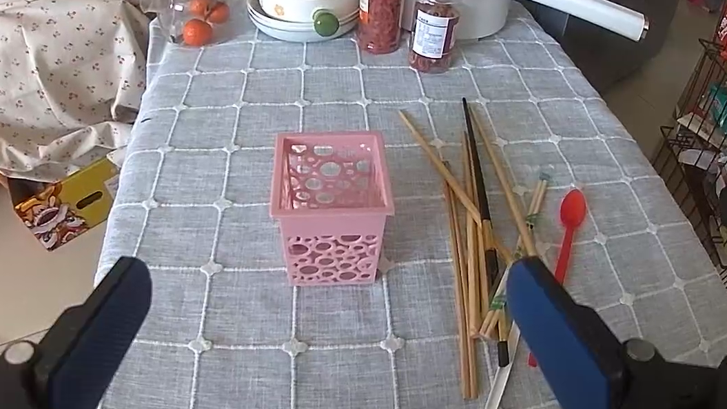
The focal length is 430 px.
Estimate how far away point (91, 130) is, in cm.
64.7
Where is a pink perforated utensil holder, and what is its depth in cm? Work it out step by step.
Position in the image: (332, 188)
Edges: (329, 133), (333, 283)
Size in pixels = √((333 − 329)² + (283 − 133)²) = 150 px
Real size ≈ 11.3 cm
Depth = focal length × real size / size in pixels = 430 × 11.3 / 150 = 32.4 cm
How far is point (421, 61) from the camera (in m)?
0.519
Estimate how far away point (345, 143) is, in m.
0.307
